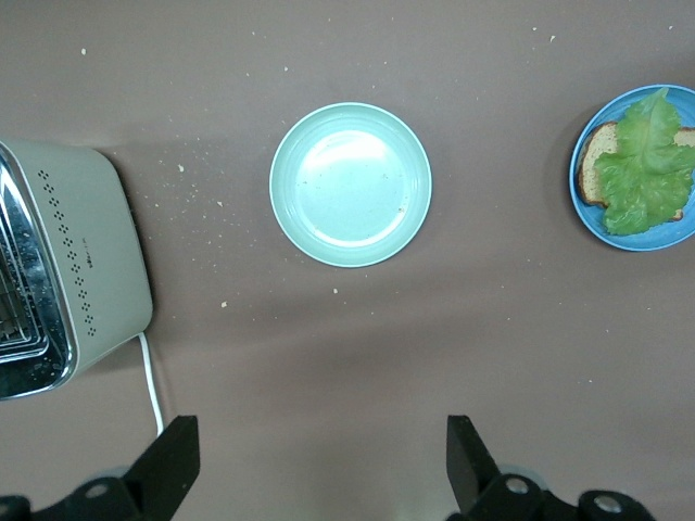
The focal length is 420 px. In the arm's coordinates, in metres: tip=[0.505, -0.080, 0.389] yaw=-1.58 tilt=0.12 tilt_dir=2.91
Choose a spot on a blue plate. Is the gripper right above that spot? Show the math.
Blue plate: at (351, 176)
Spot straight below the gripper: (350, 251)
Error right in the picture ≈ 0.002 m
Error up in the picture ≈ 0.095 m
Picture right, in the arm's axes = (cos(yaw), sin(yaw)) = (cos(-1.58), sin(-1.58)) = (-0.009, -1.000)
Picture up, in the arm's axes = (-sin(yaw), cos(yaw)) = (1.000, -0.009)
Move = error right * picture right + error up * picture up = 0.002 * (-0.009, -1.000) + 0.095 * (1.000, -0.009) = (0.095, -0.003) m
New position = tip + move = (0.505, -0.080) + (0.095, -0.003) = (0.600, -0.083) m
Distance to move = sqrt(0.095^2 + (-0.003)^2) = 0.095 m
Lined up (within 0.02 m)? 0.095 >= 0.02, so no
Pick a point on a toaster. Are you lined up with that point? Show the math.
Toaster: at (76, 297)
Spot straight below the gripper: (350, 251)
Error right in the picture ≈ -0.262 m
Error up in the picture ≈ -0.013 m
Picture right, in the arm's axes = (cos(yaw), sin(yaw)) = (cos(-1.58), sin(-1.58)) = (-0.009, -1.000)
Picture up, in the arm's axes = (-sin(yaw), cos(yaw)) = (1.000, -0.009)
Move = error right * picture right + error up * picture up = -0.262 * (-0.009, -1.000) + (-0.013) * (1.000, -0.009) = (-0.011, 0.262) m
New position = tip + move = (0.505, -0.080) + (-0.011, 0.262) = (0.494, 0.182) m
Distance to move = sqrt((-0.011)^2 + 0.262^2) = 0.262 m
Lined up (within 0.02 m)? 0.262 >= 0.02, so no
